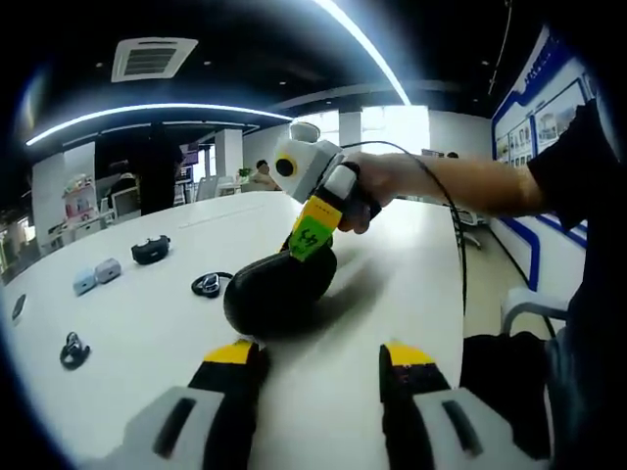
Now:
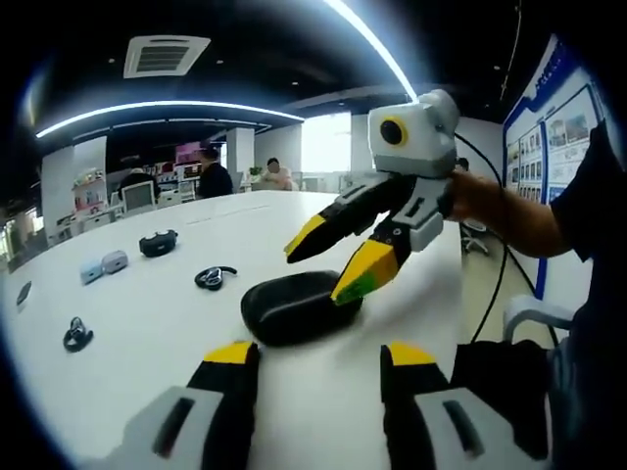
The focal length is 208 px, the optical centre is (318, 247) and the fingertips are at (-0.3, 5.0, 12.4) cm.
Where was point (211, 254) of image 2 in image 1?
[205, 258]
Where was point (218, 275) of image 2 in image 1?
[216, 282]
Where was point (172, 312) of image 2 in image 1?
[170, 323]
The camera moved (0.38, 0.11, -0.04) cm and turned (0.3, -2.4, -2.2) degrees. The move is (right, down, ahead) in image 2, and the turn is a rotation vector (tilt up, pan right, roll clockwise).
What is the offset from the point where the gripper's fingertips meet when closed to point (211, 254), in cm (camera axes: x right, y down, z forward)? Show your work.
Match in image 1: (205, 258)
Lens distortion: too large to triangulate
Estimated depth ~ 27.5 cm
Right of the camera ~ -15.7 cm
Down from the camera ~ 1.0 cm
Offset = (right, down, depth) - fingertips = (-15.7, 1.0, 27.5) - (-0.3, 5.0, 12.4) = (-15.4, -4.0, 15.1) cm
Between the fingers? no
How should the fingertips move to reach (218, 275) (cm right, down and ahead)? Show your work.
Match in image 1: (216, 282)
Lens distortion: small
Corrected for the turn = (216, 282) rotated by (-0.3, 2.4, 2.2) degrees = (225, 279)
Disparity in x = 225 - 218 = 7 px, too small to triangulate
Estimated depth ~ 19.7 cm
Right of the camera ~ -10.4 cm
Down from the camera ~ 3.0 cm
Offset = (right, down, depth) - fingertips = (-10.4, 3.0, 19.7) - (-0.3, 5.0, 12.4) = (-10.1, -2.0, 7.3) cm
Between the fingers? no
